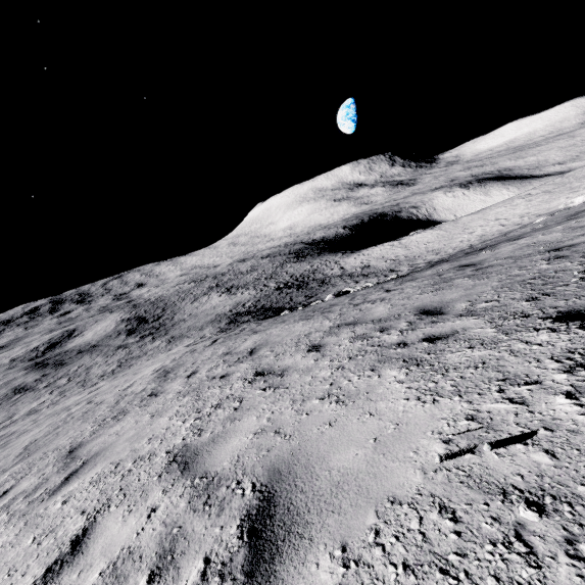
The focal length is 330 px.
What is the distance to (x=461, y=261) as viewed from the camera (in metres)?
9.71

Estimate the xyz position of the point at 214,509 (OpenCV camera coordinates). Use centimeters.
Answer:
(-57, 160, 234)

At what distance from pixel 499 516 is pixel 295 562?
979 millimetres

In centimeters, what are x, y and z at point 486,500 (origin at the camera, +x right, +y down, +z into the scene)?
(89, 96, 152)

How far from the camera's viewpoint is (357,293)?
1212 centimetres

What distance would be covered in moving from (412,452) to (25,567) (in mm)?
3461

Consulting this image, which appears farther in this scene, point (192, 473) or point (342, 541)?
point (192, 473)

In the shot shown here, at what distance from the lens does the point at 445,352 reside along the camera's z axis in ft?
11.0

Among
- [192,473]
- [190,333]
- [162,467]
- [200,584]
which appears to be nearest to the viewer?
[200,584]

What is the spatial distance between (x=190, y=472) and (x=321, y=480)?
61.7 inches

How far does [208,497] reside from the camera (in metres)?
2.52

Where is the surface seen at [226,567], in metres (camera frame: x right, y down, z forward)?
(-0.37, 1.53, 1.77)

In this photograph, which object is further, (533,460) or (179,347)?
(179,347)

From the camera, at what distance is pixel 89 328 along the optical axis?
237 feet

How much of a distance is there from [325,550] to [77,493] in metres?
3.74

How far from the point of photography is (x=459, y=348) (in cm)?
332

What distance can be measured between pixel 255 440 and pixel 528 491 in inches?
89.1

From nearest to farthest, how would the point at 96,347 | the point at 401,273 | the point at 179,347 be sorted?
the point at 179,347, the point at 401,273, the point at 96,347

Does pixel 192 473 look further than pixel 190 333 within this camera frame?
No

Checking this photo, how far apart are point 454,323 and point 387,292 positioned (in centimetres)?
494

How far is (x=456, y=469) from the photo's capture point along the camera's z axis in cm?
178

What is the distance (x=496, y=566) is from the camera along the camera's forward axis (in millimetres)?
1233

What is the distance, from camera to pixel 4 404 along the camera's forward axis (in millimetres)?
31722
